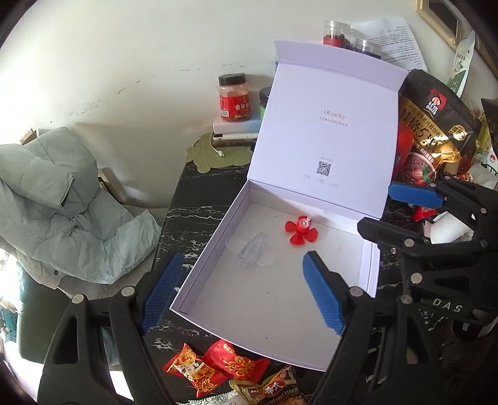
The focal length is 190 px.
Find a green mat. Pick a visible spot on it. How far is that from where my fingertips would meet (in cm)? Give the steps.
Where the fingertips would meet: at (242, 249), depth ≈ 13.1 cm
Green mat: at (215, 153), depth ≈ 44.6 cm
Ahead = object depth - fingertip depth = 44.6 - 13.1 = 31.5 cm
Right of the fingertips ≈ -6.7 cm
Down from the fingertips ≈ -14.6 cm
Distance = √(ahead² + right² + down²) = √(31.5² + (-6.7)² + (-14.6)²) = 35.4 cm
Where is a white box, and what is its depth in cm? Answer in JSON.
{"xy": [265, 312], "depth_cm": 22.1}
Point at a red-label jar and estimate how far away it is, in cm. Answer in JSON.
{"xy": [234, 98], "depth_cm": 37.1}
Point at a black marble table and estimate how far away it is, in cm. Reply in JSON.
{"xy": [190, 215], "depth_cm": 33.8}
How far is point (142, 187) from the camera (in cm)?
70.1
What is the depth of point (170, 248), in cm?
29.6
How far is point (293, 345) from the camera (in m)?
0.187
